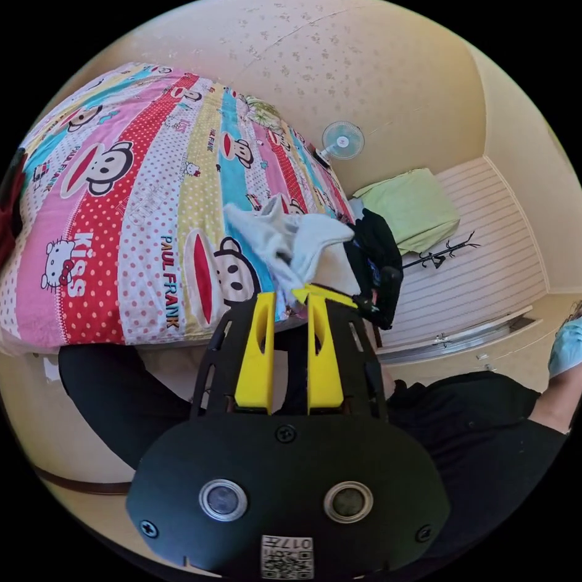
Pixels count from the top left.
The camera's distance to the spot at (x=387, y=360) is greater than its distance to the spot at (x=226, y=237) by 4.3 feet.
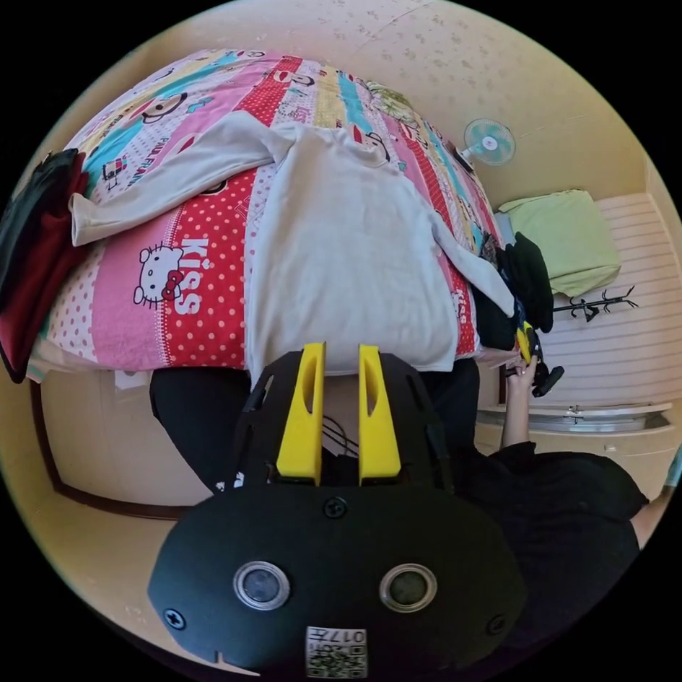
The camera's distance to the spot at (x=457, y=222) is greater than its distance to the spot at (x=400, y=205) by 0.5 feet.
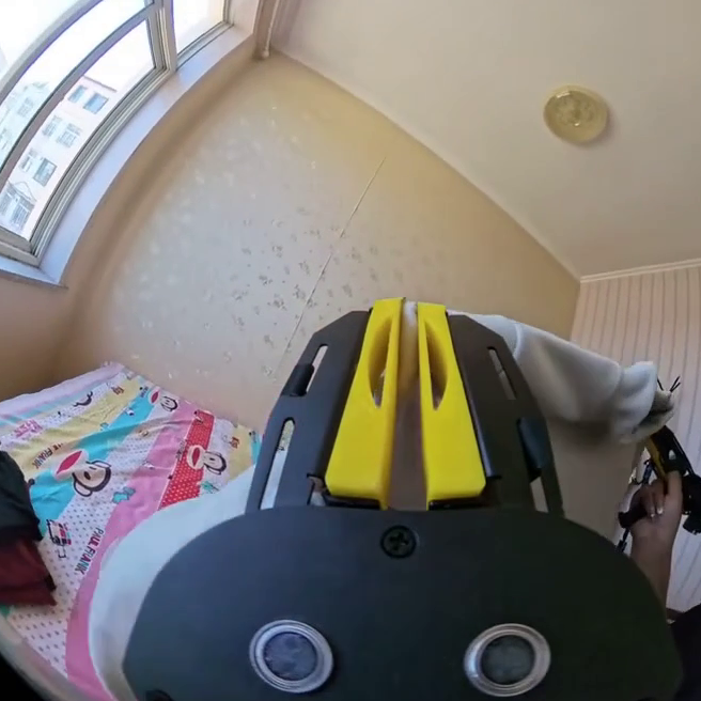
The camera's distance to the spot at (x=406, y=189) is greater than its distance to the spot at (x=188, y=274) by 1.1 feet.
